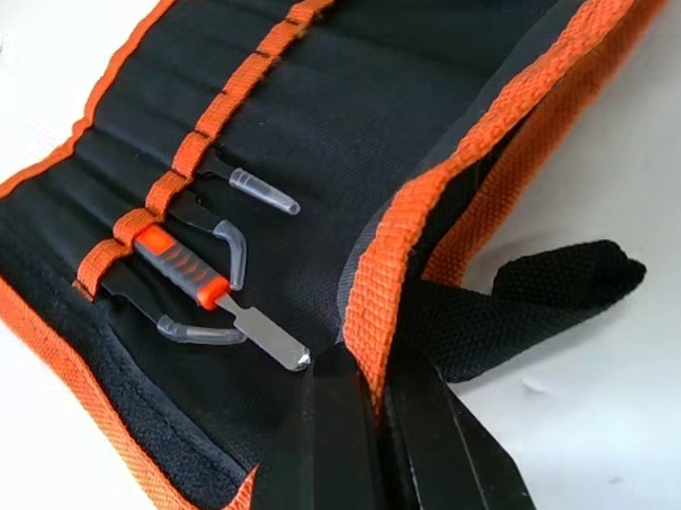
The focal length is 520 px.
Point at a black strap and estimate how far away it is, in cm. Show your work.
Pixel: (546, 292)
Endpoints: (510, 262), (530, 347)
Apparent span = sqrt((530 - 510)^2 + (347 - 262)^2) = 87 px
Real span ≈ 1.9 cm
Distance = focal length * real span / apparent span = 520 * 1.9 / 87 = 11.4 cm
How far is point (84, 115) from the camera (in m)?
0.203
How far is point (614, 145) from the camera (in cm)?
12.2
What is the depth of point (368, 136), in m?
0.148
